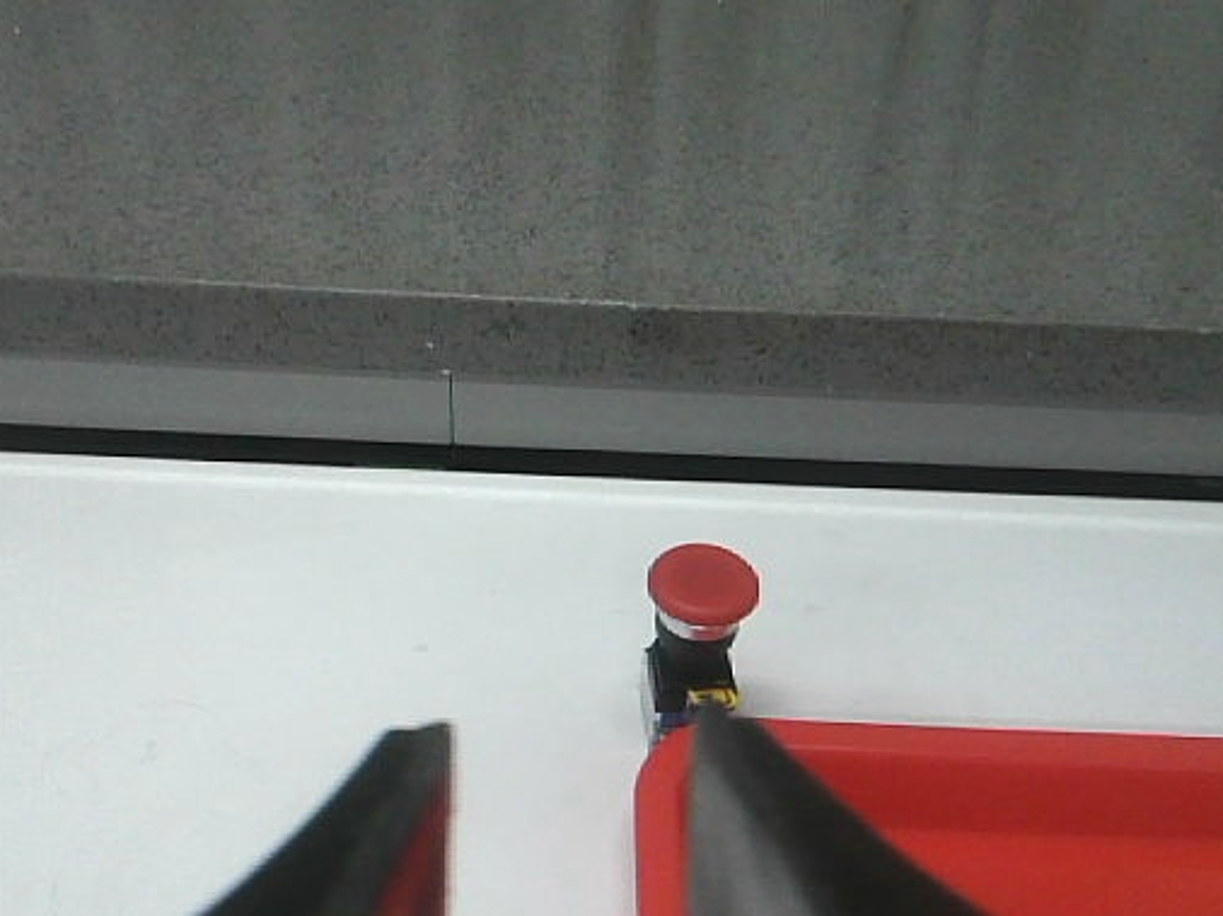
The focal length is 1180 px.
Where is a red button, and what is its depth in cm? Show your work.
Position in the image: (699, 583)
Opposite edges: (648, 584), (757, 584)
Apparent span = 757 - 648 = 109 px
True span ≈ 3.7 cm
Distance from the camera = focal length * true span / apparent span = 1180 * 3.7 / 109 = 40.1 cm
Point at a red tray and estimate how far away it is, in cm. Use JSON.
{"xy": [1161, 861], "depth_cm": 40.9}
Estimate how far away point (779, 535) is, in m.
0.539
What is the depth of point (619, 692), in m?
0.463
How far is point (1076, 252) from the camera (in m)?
0.554
